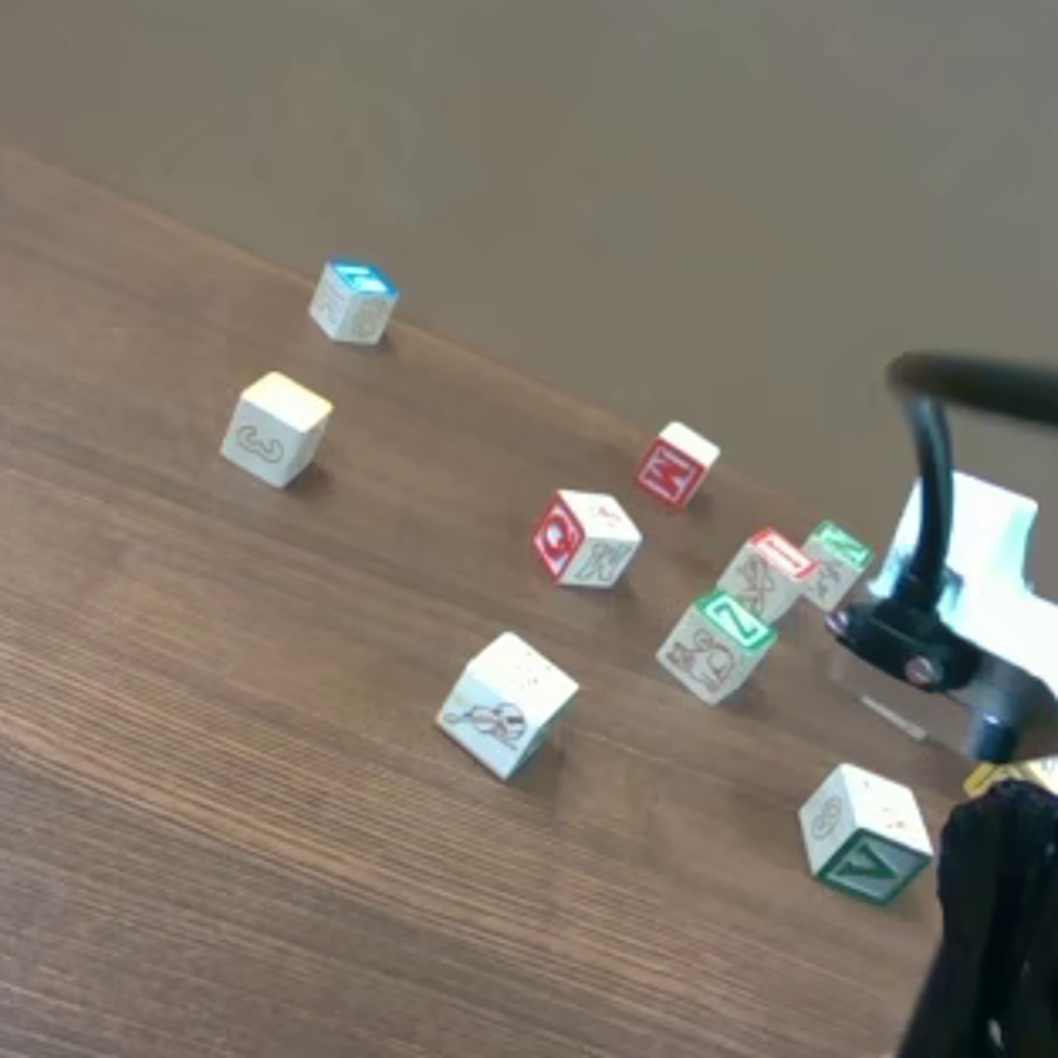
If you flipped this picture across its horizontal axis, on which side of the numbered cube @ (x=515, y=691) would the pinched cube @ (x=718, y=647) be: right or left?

Right

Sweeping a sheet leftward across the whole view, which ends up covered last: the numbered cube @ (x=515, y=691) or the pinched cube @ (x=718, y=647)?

The numbered cube

